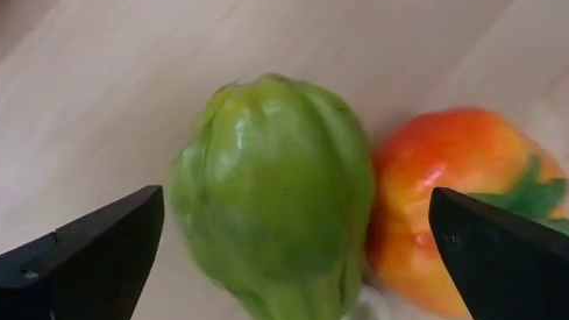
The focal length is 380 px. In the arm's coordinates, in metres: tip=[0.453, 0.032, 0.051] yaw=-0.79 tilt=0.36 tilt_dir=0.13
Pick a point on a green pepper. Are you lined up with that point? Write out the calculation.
Green pepper: pixel (274, 217)
Where the gripper would land: (298, 203)
Gap right in the image ≈ -0.007 m
Gap up in the image ≈ -0.004 m
Image right, in the arm's axes = (cos(yaw), sin(yaw)) = (cos(-0.79), sin(-0.79)) = (0.704, -0.710)
Image up, in the arm's axes = (-sin(yaw), cos(yaw)) = (0.710, 0.704)
Move = gap right * image right + gap up * image up = -0.007 * (0.704, -0.710) + (-0.004) * (0.710, 0.704) = (-0.008, 0.002) m
Goal = tip + move = (0.453, 0.032) + (-0.008, 0.002) = (0.445, 0.034) m
Length of the move = sqrt((-0.008)^2 + 0.002^2) = 0.008 m
Lined up (within 0.02 m)? 0.008 < 0.02, so yes
